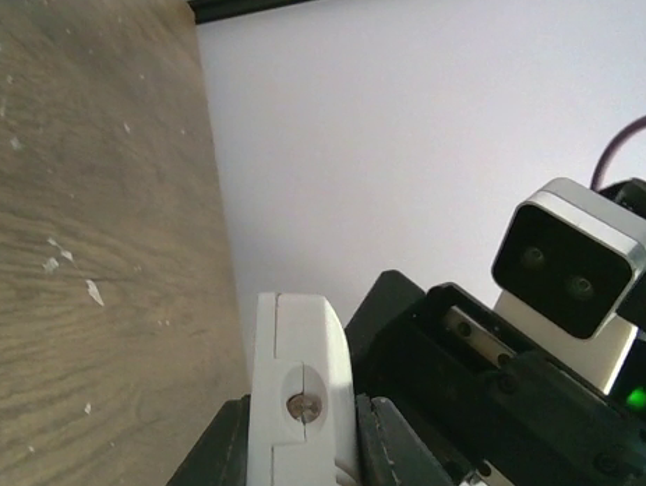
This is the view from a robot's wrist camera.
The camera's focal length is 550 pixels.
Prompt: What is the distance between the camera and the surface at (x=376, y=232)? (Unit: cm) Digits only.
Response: 79

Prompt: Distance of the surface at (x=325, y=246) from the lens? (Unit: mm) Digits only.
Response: 794

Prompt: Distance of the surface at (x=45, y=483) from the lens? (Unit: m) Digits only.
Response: 0.26

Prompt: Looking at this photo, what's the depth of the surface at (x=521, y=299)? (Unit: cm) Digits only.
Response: 21

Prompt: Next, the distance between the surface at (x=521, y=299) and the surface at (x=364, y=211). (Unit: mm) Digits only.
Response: 592

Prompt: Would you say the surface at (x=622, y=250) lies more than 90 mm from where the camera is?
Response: Yes.

